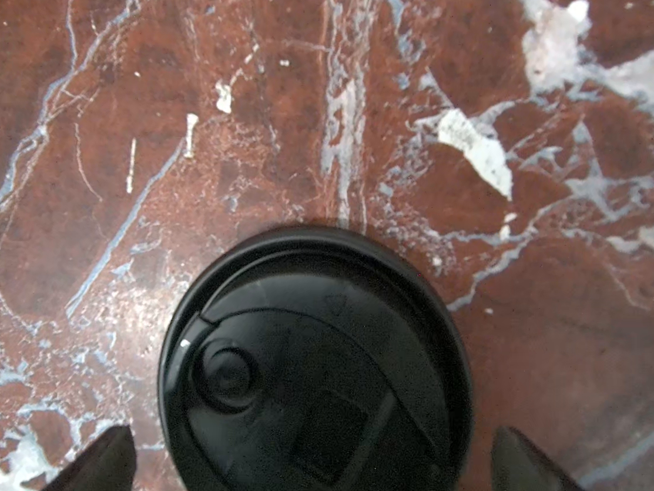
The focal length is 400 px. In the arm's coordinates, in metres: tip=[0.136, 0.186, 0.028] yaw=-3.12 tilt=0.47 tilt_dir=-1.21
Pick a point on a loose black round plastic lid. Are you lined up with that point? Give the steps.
Loose black round plastic lid: at (313, 381)
Going straight down, the gripper lands at: (314, 431)
Gap right in the image ≈ -0.001 m
Gap up in the image ≈ 0.012 m
Image right, in the arm's axes = (cos(yaw), sin(yaw)) = (cos(-3.12), sin(-3.12)) = (-1.000, -0.022)
Image up, in the arm's axes = (-sin(yaw), cos(yaw)) = (0.022, -1.000)
Move = gap right * image right + gap up * image up = -0.001 * (-1.000, -0.022) + 0.012 * (0.022, -1.000) = (0.001, -0.012) m
New position = tip + move = (0.136, 0.186) + (0.001, -0.012) = (0.137, 0.174) m
Distance to move = sqrt(0.001^2 + (-0.012)^2) = 0.012 m
Lined up (within 0.02 m)? 0.012 < 0.02, so yes
